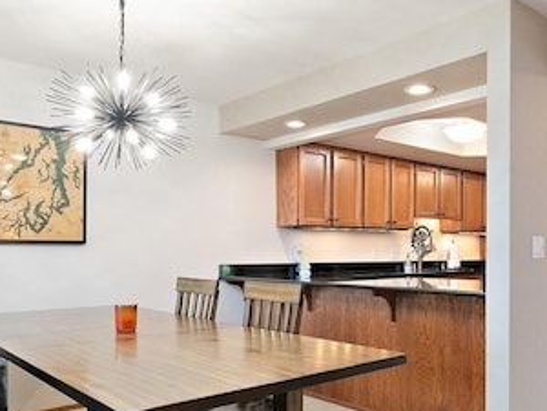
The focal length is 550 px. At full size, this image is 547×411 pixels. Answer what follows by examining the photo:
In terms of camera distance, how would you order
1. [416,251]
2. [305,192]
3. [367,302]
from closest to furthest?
[367,302]
[305,192]
[416,251]

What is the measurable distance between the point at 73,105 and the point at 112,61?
19.9 inches

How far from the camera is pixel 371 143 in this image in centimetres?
507

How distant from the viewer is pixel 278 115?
423 cm

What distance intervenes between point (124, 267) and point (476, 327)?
8.48ft

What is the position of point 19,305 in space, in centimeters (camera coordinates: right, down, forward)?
(-168, 68, 372)

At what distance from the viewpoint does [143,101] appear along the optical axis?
2.85 meters

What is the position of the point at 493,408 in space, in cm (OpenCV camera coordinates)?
(110, 101, 256)

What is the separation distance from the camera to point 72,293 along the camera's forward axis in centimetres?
393

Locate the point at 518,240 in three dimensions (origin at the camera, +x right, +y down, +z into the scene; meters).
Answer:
(1.22, 0.17, 2.62)

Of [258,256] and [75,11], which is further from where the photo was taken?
[258,256]

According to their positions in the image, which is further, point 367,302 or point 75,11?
point 367,302

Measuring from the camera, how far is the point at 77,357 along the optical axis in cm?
199

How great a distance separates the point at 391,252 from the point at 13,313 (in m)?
4.07

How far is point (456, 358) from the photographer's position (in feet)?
10.1

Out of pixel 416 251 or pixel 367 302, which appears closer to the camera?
pixel 367 302

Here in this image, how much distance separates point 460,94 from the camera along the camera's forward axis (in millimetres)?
3455

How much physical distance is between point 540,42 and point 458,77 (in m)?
0.48

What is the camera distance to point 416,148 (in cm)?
529

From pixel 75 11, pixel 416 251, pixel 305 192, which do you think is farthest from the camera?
pixel 416 251

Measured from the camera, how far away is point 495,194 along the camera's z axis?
2646 millimetres

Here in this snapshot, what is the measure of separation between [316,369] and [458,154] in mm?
4406

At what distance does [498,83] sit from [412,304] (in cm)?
142
